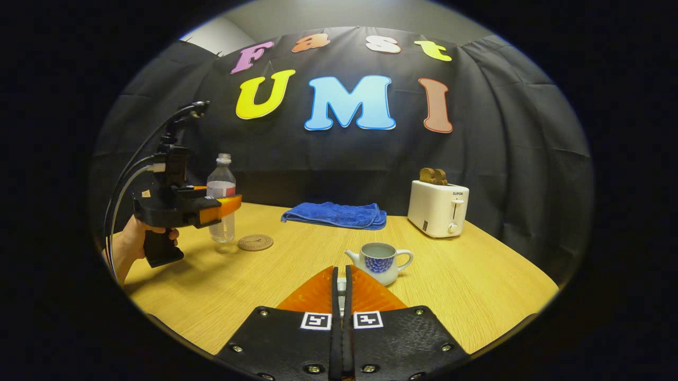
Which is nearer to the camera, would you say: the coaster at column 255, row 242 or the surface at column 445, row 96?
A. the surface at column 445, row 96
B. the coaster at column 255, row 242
B

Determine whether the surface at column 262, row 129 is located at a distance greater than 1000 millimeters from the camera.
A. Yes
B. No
B

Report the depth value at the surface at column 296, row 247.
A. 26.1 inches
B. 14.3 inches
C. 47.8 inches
B

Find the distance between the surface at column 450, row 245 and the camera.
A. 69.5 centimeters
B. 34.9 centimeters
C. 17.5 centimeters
B

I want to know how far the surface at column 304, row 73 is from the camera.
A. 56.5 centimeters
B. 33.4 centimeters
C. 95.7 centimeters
A

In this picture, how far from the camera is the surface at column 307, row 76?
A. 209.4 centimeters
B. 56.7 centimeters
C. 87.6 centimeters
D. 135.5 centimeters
B

